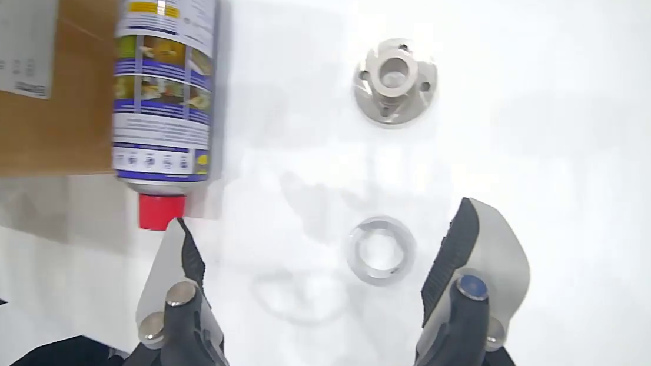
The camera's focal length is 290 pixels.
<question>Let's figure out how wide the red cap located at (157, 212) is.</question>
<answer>3.2 centimetres</answer>
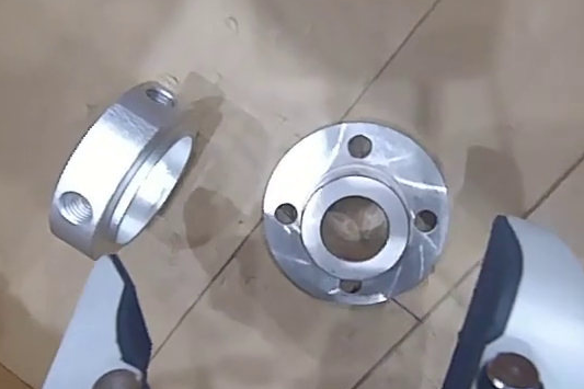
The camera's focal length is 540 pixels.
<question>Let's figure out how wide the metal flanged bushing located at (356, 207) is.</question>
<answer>5.8 centimetres</answer>
